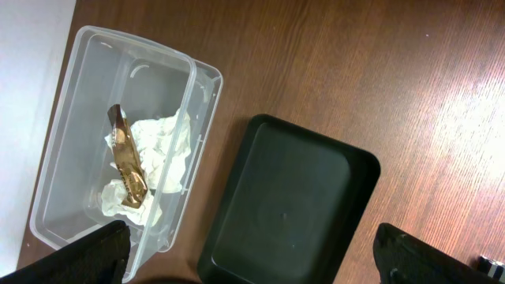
### What's the fingertip-to-target distance if the target is the black tray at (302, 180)?
30.0 centimeters.

